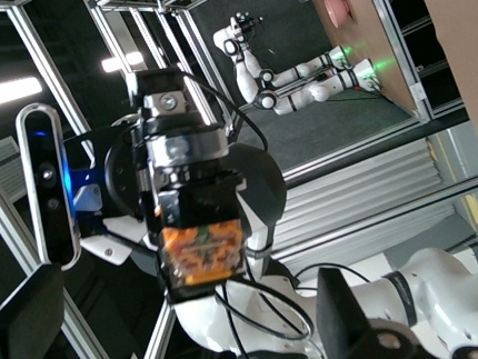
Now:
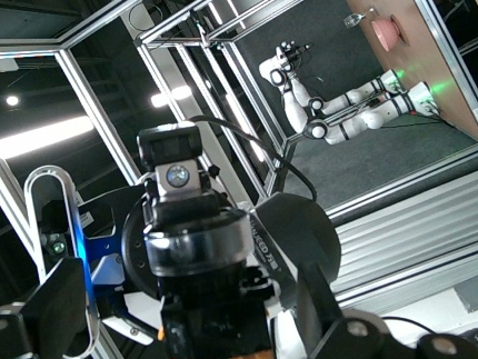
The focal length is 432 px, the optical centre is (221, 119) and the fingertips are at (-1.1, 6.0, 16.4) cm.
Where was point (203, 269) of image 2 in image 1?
[192, 160]
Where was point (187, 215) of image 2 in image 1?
[180, 123]
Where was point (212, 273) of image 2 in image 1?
[198, 165]
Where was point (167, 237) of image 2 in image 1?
[165, 138]
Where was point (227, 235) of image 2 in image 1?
[209, 138]
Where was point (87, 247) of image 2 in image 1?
[71, 176]
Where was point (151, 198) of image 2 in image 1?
[146, 119]
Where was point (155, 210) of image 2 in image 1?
[155, 122]
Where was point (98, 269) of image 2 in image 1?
[78, 197]
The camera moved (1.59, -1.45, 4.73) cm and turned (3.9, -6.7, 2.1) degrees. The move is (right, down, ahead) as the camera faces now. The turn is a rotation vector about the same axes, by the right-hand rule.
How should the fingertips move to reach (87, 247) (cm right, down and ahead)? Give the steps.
Same point in image 1: (71, 176)
Lens distortion: small
Corrected for the turn = (71, 176) rotated by (-3.9, 6.7, -2.1) degrees = (127, 208)
Shift in x = 127 - 87 = 40 px
Pixels from centre = 127 - 221 = -94 px
Depth = (focal length · move right - pixels from centre · move ahead) / shift = (432 · 1.59 - (-94) · 4.73) / 40 = (686.88 - (-444.62)) / 40 = 1131.5 / 40 = 28.3 cm
Right of the camera = (x - centre x) · depth / focal length = (87 - 221) · 28.3 / 432 = -8.8 cm
Down from the camera = (y - centre y) · depth / focal length = (247 - 119) · 28.3 / 432 = 8.4 cm
From the fingertips = (right, down, depth) - fingertips = (-8.8, 8.4, 28.3) - (-1.1, 6.0, 16.4) = (-7.7, 2.4, 11.9) cm
Between the fingers? no
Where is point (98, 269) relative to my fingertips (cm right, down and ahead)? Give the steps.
Same point in image 1: (78, 197)
Lens distortion: small
Corrected for the turn = (78, 197) rotated by (-3.9, 6.7, -2.1) degrees = (134, 229)
Shift in y = 229 - 269 = -40 px
Pixels from centre = 229 - 119 = 110 px
Depth = (focal length · move down - pixels from centre · move ahead) / shift = (432 · (-1.45) - 110 · 4.73) / (-40) = (-626.4 - 520.3) / (-40) = -1146.7 / (-40) = 28.7 cm
Right of the camera = (x - centre x) · depth / focal length = (98 - 221) · 28.7 / 432 = -8.2 cm
Down from the camera = (y - centre y) · depth / focal length = (269 - 119) · 28.7 / 432 = 10.0 cm
From the fingertips = (right, down, depth) - fingertips = (-8.2, 10.0, 28.7) - (-1.1, 6.0, 16.4) = (-7.1, 4.0, 12.3) cm
Between the fingers? no
